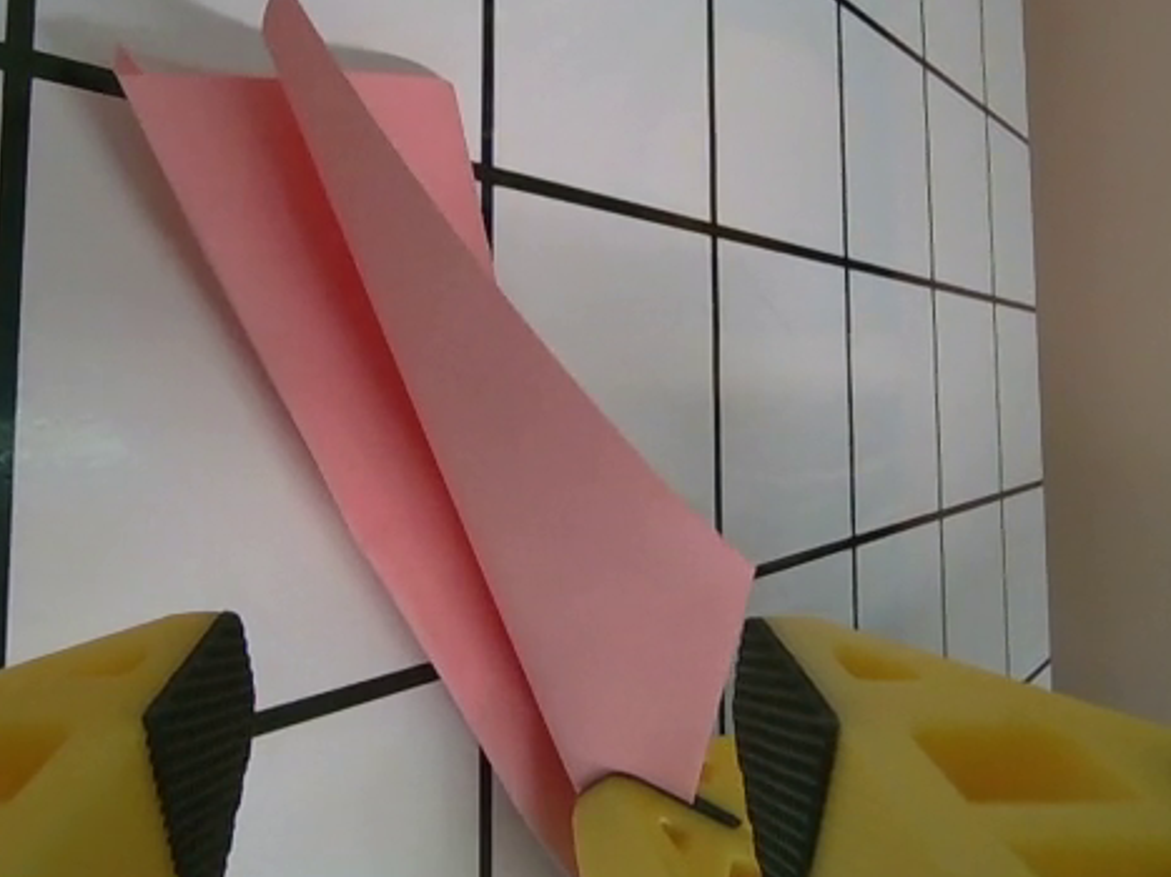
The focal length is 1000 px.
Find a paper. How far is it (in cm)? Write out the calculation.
Pixel: (570, 600)
Edges: (267, 81), (693, 787)
Apparent size = sqrt((693 - 267)**2 + (787 - 81)**2) = 825 px
Physical size ~ 14.4 cm
Distance = focal length * physical size / apparent size = 1000 * 14.4 / 825 = 17.5 cm
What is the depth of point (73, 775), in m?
0.06
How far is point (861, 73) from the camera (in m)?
0.38
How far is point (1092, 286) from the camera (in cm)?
60.7
